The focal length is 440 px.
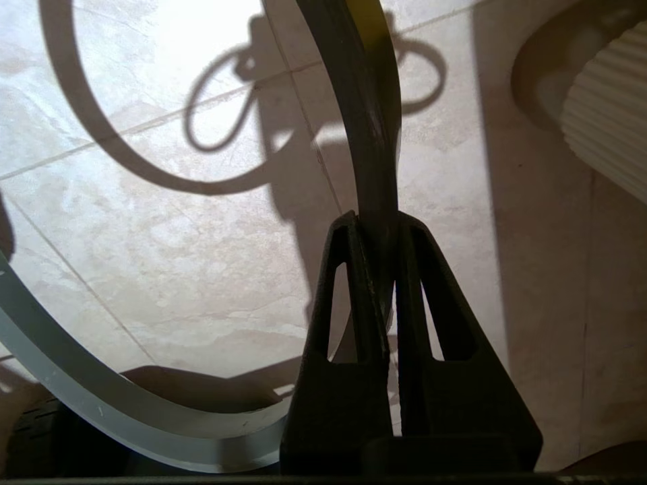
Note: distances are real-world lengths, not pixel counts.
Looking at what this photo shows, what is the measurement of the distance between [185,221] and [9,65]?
0.203 metres

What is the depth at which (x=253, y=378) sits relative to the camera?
0.637m

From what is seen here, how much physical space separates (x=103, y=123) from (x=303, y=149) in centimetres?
19.2

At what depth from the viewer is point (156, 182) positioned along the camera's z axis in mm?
458

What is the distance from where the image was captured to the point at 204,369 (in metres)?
0.615

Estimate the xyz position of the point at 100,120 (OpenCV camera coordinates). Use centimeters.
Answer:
(-21.0, -11.6, 41.7)

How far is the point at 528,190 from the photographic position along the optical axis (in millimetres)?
521

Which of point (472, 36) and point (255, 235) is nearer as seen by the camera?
point (472, 36)

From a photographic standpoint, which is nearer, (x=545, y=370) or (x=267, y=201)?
(x=267, y=201)

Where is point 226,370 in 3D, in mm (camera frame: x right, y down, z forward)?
(-138, 182, 622)

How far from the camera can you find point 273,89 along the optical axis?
42.0 centimetres

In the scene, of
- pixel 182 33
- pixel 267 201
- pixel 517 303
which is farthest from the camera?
pixel 517 303

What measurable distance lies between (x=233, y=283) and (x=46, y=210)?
8.32 inches

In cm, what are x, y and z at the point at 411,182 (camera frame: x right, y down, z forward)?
(10.1, -7.0, 49.6)

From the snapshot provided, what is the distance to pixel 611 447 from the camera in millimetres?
878

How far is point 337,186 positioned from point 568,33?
0.857 ft

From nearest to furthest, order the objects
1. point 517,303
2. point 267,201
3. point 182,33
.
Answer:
point 182,33, point 267,201, point 517,303

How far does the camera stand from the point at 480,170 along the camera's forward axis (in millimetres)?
497

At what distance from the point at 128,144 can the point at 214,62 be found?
0.392 feet

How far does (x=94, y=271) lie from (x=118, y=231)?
6.5 cm

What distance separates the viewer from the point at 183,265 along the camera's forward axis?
517mm

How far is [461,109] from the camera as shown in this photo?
1.494 ft

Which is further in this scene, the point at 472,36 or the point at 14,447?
the point at 14,447
